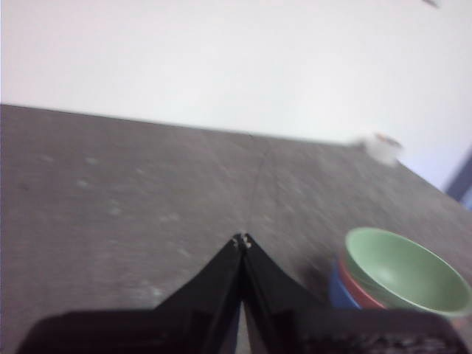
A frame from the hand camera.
Input: Q: lateral offset of the red bowl at pixel column 364, row 299 from the end effector's fingertips. Give it in m.
Output: Right by 0.135 metres
Input: fingertips to the blue bowl at pixel column 341, row 299, full move in tool frame pls
Give it in m.
Output: Right by 0.118 metres / down by 0.202 metres / forward by 0.207 metres
Input: What's the approach distance from the fingertips to the green bowl at pixel column 395, row 269 (m)?
Output: Around 0.284 metres
Input: Measure how far the red bowl at pixel column 364, row 299 sits above or below the gripper's centerline in the wrist view. Give it in m.
Output: Down by 0.183 metres
